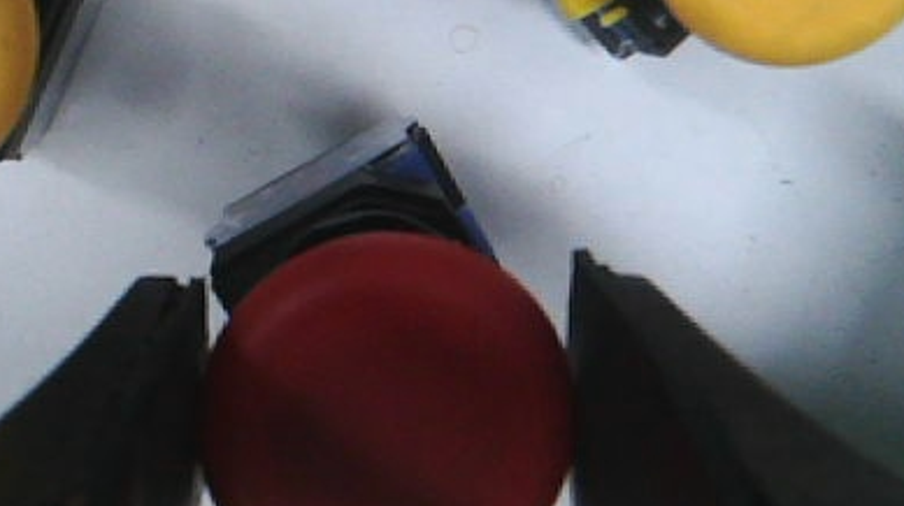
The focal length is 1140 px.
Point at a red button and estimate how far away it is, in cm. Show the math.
Pixel: (389, 386)
Edge pixels: (205, 418), (570, 418)
Size in the image = 570 - 205 = 365 px
Physical size: about 3.7 cm
Distance from the camera = focal length * physical size / size in the image = 1140 * 3.7 / 365 = 11.6 cm
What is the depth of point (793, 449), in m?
0.08
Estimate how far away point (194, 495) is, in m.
0.12
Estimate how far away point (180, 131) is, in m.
0.21
